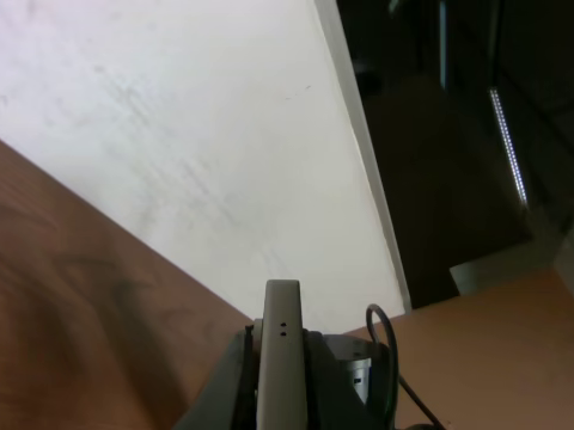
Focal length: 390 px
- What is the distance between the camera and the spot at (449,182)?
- About 80.3 cm.
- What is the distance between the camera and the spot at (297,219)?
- About 65.1 cm.
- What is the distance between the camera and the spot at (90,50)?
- About 36.6 cm.
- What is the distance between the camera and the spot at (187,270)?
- About 71.4 cm.
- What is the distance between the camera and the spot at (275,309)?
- About 9.4 cm.
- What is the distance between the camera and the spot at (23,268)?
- About 38.9 cm.
